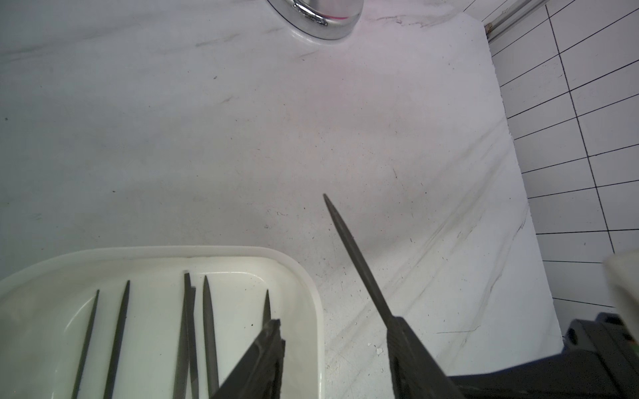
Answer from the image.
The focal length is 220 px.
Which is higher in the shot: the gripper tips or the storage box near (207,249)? the storage box near (207,249)
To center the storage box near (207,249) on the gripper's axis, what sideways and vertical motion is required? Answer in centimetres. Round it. left: 10cm; down: 3cm
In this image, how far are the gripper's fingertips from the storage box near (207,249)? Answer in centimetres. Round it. ~14cm
